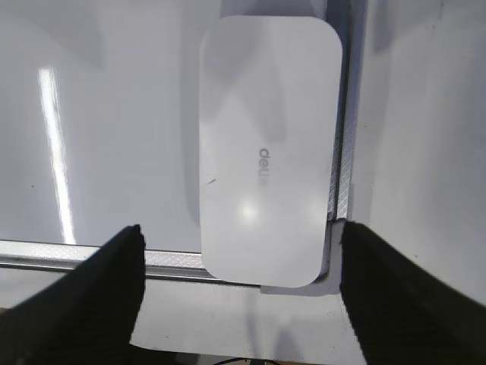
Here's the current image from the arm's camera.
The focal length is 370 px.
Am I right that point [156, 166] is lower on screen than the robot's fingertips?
nope
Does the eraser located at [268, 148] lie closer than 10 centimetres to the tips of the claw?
yep
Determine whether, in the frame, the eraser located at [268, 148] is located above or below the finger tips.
above
